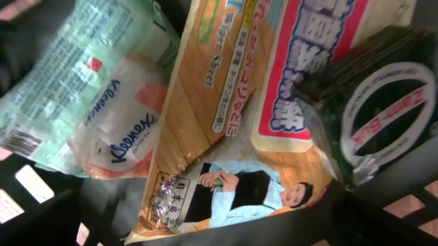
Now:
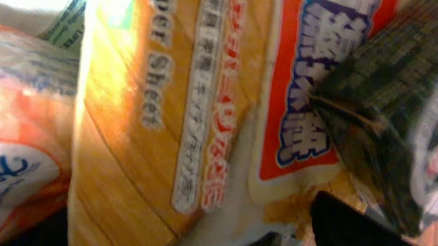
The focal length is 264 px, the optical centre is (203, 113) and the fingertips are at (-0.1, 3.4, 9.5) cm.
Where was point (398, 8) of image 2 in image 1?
[350, 47]
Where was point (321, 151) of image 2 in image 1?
[300, 129]
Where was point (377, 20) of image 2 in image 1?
[336, 52]
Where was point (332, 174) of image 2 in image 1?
[307, 147]
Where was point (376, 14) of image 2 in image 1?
[336, 49]
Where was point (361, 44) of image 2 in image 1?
[326, 65]
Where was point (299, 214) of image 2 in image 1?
[283, 168]
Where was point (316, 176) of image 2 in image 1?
[296, 145]
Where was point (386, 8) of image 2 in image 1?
[343, 46]
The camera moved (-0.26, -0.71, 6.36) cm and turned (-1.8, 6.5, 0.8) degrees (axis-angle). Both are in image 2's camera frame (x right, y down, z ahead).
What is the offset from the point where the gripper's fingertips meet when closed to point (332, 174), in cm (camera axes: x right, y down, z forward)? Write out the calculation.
Same point in image 1: (307, 147)
Lens distortion: small
Without the rotation = (307, 147) rotated by (1.8, -6.5, -0.8) degrees = (274, 136)
Parallax in x = 274 - 332 = -58 px
Pixels from centre = 274 - 203 = 71 px
Depth = (focal length × move right - pixels from centre × move ahead) / parallax = (264 × (-0.26) - 71 × 6.36) / (-58) = (-68.64 - 451.56) / (-58) = -520.2 / (-58) = 9.0 cm
Right of the camera = (x - centre x) × depth / focal length = (332 - 203) × 9.0 / 264 = 4.4 cm
Down from the camera = (y - centre y) × depth / focal length = (174 - 113) × 9.0 / 264 = 2.1 cm
Offset = (right, down, depth) - fingertips = (4.4, 2.1, 9.0) - (-0.1, 3.4, 9.5) = (4.5, -1.3, -0.5) cm
Would the fingertips close on that exact spot? maybe
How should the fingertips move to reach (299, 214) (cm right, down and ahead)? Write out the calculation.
Same point in image 1: (283, 168)
Lens distortion: small
Without the rotation = (283, 168) rotated by (1.8, -6.5, -0.8) degrees = (252, 157)
Parallax in y = 157 - 214 = -57 px
Pixels from centre = 157 - 113 = 44 px
Depth = (focal length × move down - pixels from centre × move ahead) / parallax = (264 × (-0.71) - 44 × 6.36) / (-57) = (-187.44 - 279.84) / (-57) = -467.28 / (-57) = 8.2 cm
Right of the camera = (x - centre x) × depth / focal length = (299 - 203) × 8.2 / 264 = 3.0 cm
Down from the camera = (y - centre y) × depth / focal length = (214 - 113) × 8.2 / 264 = 3.1 cm
Offset = (right, down, depth) - fingertips = (3.0, 3.1, 8.2) - (-0.1, 3.4, 9.5) = (3.1, -0.3, -1.3) cm
Would the fingertips close on that exact spot? maybe
